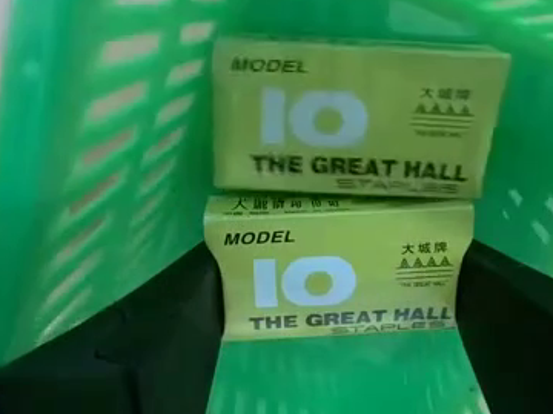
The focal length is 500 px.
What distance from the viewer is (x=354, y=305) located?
101 mm

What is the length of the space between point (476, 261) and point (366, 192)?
24 millimetres

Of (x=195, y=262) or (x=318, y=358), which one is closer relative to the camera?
(x=195, y=262)

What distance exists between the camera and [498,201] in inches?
4.74

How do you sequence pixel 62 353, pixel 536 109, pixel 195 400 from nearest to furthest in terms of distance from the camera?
1. pixel 62 353
2. pixel 195 400
3. pixel 536 109

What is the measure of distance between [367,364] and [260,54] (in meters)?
0.093

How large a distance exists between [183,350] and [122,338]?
1.4 centimetres

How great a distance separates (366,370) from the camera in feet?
0.463

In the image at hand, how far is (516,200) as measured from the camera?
0.392 ft

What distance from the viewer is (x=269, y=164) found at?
0.311 feet

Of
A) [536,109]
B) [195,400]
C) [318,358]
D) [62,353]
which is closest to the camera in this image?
[62,353]

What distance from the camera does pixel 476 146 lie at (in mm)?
91

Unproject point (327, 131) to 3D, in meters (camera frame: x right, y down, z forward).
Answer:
(0.010, -0.014, 0.092)

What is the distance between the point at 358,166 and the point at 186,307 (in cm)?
4.1

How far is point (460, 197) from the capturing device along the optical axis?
95 millimetres

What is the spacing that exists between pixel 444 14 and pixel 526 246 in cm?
6.3

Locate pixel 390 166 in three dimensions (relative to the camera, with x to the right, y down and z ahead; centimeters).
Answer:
(2.2, -0.8, 9.4)

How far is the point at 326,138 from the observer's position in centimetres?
9.2

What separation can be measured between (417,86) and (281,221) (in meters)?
0.035

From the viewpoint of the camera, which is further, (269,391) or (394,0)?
(269,391)

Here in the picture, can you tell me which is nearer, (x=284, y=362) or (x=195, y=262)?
(x=195, y=262)

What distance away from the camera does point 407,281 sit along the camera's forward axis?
0.099m

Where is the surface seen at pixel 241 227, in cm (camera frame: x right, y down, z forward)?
(-0.6, 0.4, 9.5)
